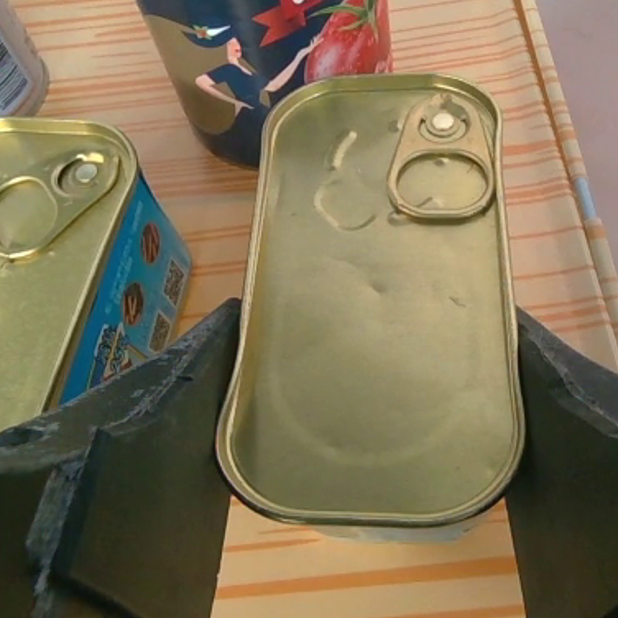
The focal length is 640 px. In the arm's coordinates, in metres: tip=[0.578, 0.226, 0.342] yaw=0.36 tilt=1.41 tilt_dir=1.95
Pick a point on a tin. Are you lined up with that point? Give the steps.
Tin: at (370, 419)
Going straight down, the gripper lands at: (370, 315)
Offset right in the picture ≈ 0.003 m
Offset up in the picture ≈ -0.030 m
Picture right, in the arm's axes = (cos(yaw), sin(yaw)) = (cos(0.36), sin(0.36)) = (0.936, 0.352)
Picture up, in the arm's axes = (-sin(yaw), cos(yaw)) = (-0.352, 0.936)
Move = offset right * picture right + offset up * picture up = 0.003 * (0.936, 0.352) + (-0.030) * (-0.352, 0.936) = (0.013, -0.027) m
Goal = tip + move = (0.578, 0.226) + (0.013, -0.027) = (0.591, 0.199) m
Length of the move = sqrt(0.013^2 + (-0.027)^2) = 0.030 m
Lined up (within 0.02 m)? 0.030 >= 0.02, so no
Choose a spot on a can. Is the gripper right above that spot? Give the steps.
Can: at (32, 268)
Going straight down, the gripper lands at: (370, 315)
Offset right in the picture ≈ -0.073 m
Offset up in the picture ≈ 0.006 m
Picture right, in the arm's axes = (cos(yaw), sin(yaw)) = (cos(0.36), sin(0.36)) = (0.936, 0.352)
Picture up, in the arm's axes = (-sin(yaw), cos(yaw)) = (-0.352, 0.936)
Move = offset right * picture right + offset up * picture up = -0.073 * (0.936, 0.352) + 0.006 * (-0.352, 0.936) = (-0.070, -0.020) m
Goal = tip + move = (0.578, 0.226) + (-0.070, -0.020) = (0.508, 0.206) m
Length of the move = sqrt((-0.070)^2 + (-0.020)^2) = 0.073 m
Lined up (within 0.02 m)? 0.073 >= 0.02, so no
